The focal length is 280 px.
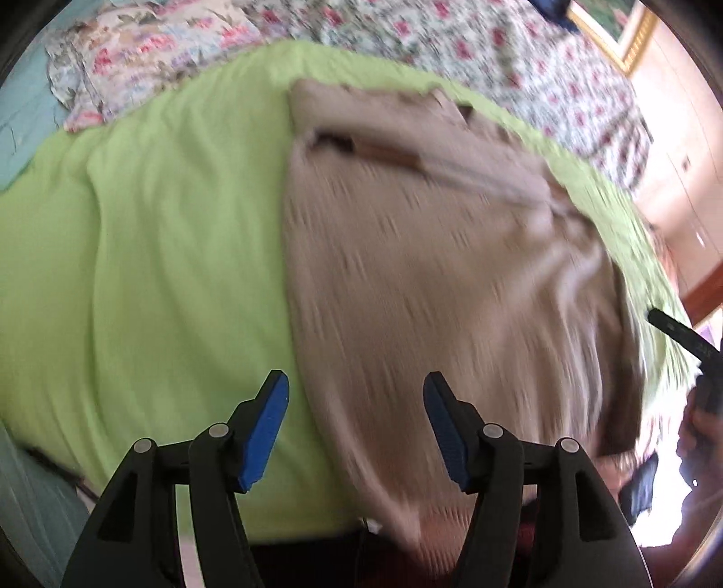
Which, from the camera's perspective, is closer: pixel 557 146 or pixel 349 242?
pixel 349 242

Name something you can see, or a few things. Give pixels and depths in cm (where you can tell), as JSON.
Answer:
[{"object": "floral quilt", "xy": [452, 40]}, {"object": "pillow", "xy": [135, 59]}, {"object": "green sheet", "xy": [158, 271], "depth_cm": 14.7}, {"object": "sweater", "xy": [443, 271], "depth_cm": 19.2}]

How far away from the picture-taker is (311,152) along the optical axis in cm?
22.3

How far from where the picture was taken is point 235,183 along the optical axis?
0.641 feet

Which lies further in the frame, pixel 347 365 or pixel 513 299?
pixel 513 299

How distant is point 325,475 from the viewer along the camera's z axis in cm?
12.5

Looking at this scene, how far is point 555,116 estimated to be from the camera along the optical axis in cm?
46.8

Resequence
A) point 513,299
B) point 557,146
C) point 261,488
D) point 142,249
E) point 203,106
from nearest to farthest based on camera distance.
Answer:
1. point 261,488
2. point 142,249
3. point 513,299
4. point 203,106
5. point 557,146

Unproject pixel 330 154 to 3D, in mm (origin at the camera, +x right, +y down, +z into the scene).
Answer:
(-24, -134, 225)

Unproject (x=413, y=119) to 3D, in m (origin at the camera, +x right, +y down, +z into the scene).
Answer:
(0.062, -0.199, 0.250)

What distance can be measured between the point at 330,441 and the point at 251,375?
55mm

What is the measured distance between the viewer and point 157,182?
17.6 cm

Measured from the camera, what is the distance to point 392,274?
18.3 cm

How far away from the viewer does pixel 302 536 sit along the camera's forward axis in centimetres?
10.5

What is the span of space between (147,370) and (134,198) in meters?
0.14

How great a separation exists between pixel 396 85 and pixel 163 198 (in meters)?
0.42

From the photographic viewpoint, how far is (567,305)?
220 millimetres

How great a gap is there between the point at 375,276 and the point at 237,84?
1.198 ft
